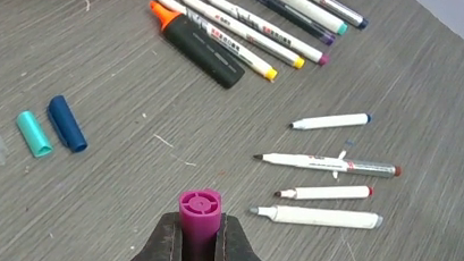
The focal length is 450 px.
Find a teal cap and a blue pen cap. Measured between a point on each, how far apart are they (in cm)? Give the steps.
Teal cap: at (32, 131), depth ~ 29.2 cm
Blue pen cap: at (61, 117), depth ~ 30.3 cm
Gap across the image ~ 1.9 cm
Depth gap = 30.3 - 29.2 = 1.1 cm
Total distance = sqrt(gap across the image**2 + depth gap**2) = sqrt(1.9**2 + 1.1**2) = 2.2 cm
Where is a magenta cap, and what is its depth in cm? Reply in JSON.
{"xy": [200, 207], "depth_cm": 12.4}
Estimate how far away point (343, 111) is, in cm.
40.2
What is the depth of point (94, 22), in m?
0.360
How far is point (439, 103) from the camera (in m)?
0.449
